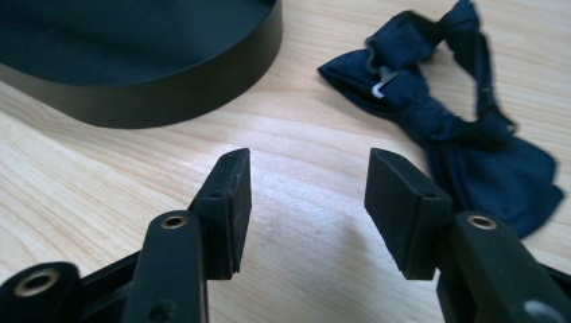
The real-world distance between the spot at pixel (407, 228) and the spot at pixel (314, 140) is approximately 8 centimeters.
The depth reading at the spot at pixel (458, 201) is 11 centimeters.
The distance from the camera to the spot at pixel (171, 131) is 15 centimeters.
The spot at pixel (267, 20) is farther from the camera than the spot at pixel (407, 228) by 7 centimeters.
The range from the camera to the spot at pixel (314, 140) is 14 centimeters.
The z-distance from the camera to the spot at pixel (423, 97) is 13 centimeters.
